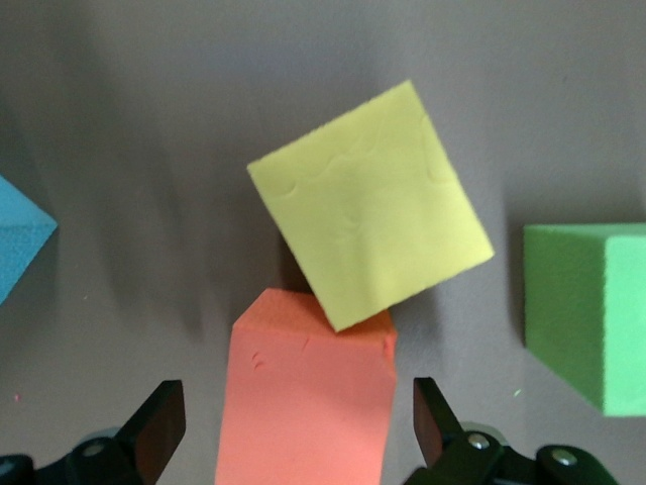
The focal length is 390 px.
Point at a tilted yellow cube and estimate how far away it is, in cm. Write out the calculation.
Position in the image: (369, 206)
Opposite edges: (327, 123), (415, 294)
Size in the image = √((415 - 327)² + (294 - 123)²) = 192 px
Physical size ≈ 6.1 cm
Depth = focal length · physical size / size in the image = 390 · 6.1 / 192 = 12.4 cm
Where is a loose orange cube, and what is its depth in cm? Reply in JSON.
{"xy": [306, 399], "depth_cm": 13.0}
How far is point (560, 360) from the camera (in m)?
0.152
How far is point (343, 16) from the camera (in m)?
0.175
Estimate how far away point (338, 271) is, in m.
0.128
